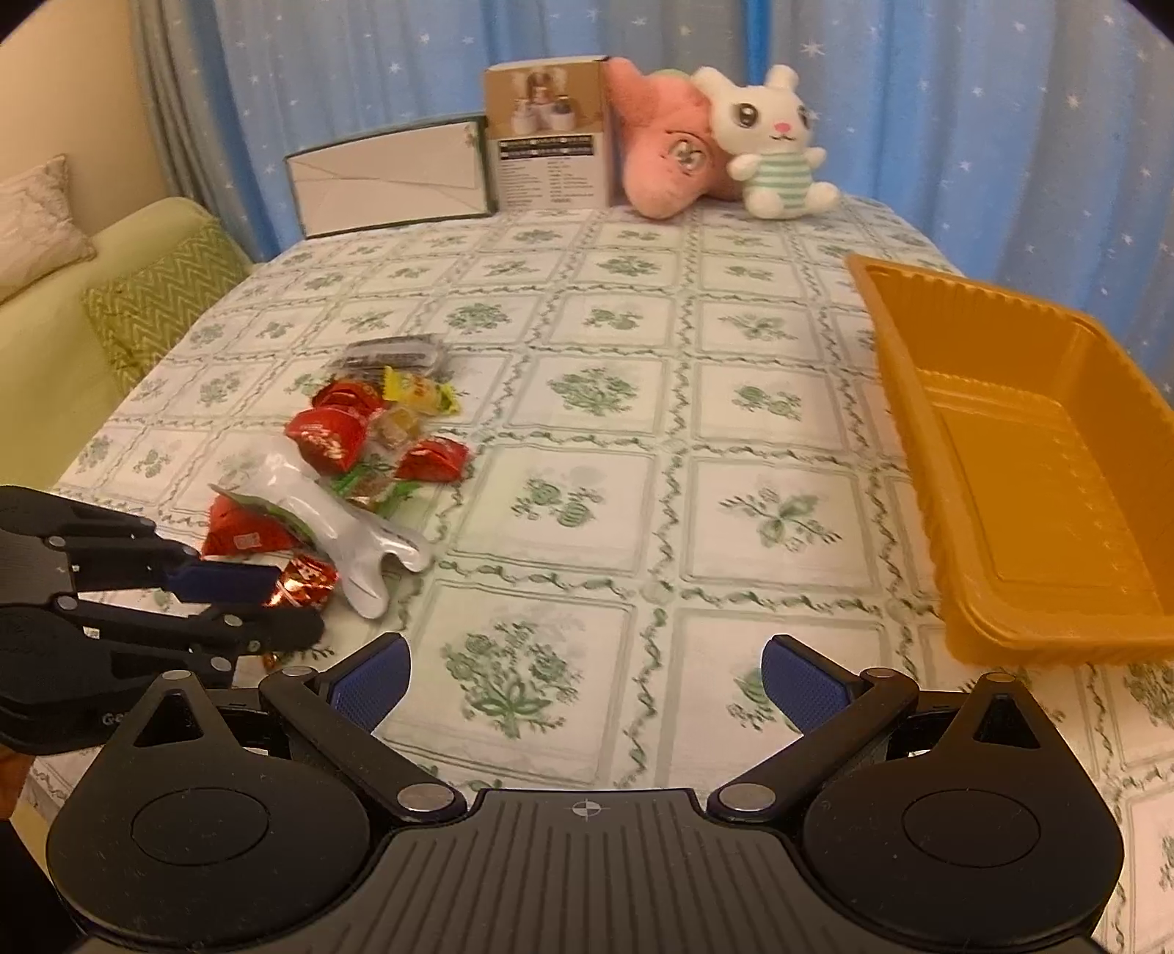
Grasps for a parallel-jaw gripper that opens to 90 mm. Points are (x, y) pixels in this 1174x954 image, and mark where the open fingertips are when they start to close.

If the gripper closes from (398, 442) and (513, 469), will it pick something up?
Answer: No

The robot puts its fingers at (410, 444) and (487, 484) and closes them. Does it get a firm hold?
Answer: Yes

